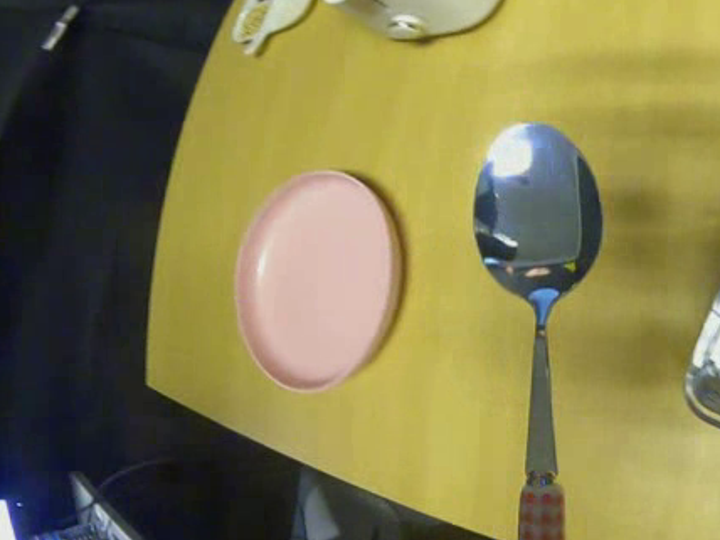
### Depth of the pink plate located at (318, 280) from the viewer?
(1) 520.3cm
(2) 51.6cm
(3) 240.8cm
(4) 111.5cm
(2) 51.6cm

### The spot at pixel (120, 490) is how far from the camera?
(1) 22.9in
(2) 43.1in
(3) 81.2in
(2) 43.1in

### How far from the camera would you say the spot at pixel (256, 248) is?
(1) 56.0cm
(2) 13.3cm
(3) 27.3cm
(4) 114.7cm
(1) 56.0cm

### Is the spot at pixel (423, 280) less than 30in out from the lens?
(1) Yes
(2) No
(1) Yes

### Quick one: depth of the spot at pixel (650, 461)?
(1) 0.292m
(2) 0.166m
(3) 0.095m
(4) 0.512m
(1) 0.292m

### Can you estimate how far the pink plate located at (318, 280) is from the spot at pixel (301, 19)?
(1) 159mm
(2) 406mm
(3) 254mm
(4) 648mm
(2) 406mm

